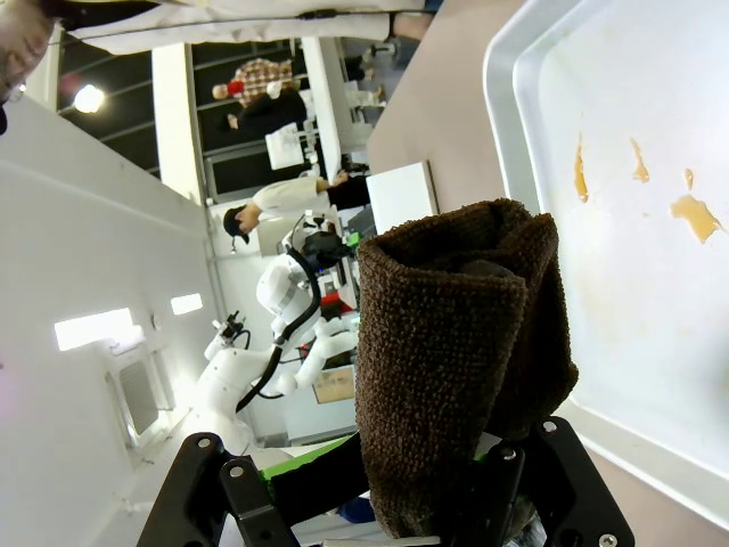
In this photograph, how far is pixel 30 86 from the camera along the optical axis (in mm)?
3078

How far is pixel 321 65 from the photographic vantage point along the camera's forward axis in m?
1.849

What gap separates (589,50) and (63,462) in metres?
2.572

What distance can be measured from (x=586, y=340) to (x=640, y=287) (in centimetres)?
8.8

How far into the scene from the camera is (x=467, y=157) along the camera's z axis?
501 mm

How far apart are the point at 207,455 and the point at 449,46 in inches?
20.37

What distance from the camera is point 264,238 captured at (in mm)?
5925

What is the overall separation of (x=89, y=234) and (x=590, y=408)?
323.2 centimetres

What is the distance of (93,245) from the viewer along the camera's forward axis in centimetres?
264.0

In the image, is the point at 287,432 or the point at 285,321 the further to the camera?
the point at 287,432

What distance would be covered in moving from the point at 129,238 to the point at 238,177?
8.813ft

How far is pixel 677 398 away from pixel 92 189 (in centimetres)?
353.0

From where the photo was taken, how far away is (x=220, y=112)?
17.525 feet

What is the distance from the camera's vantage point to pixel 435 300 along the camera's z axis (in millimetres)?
79

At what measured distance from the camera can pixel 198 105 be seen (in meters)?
5.222

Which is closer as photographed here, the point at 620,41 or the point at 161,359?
the point at 620,41

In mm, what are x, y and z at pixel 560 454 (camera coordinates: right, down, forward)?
(49, 43, 90)

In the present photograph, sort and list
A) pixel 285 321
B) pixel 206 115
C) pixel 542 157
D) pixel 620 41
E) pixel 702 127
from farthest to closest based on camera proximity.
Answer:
pixel 206 115
pixel 285 321
pixel 542 157
pixel 620 41
pixel 702 127

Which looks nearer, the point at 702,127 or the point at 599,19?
the point at 702,127

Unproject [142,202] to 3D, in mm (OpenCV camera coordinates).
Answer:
(-2261, -810, 3770)

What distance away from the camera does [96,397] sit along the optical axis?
2.232m

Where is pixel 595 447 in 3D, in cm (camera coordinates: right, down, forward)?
(18.6, 13.3, 28.1)

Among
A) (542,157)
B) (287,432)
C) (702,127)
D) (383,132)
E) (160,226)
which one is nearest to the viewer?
(702,127)
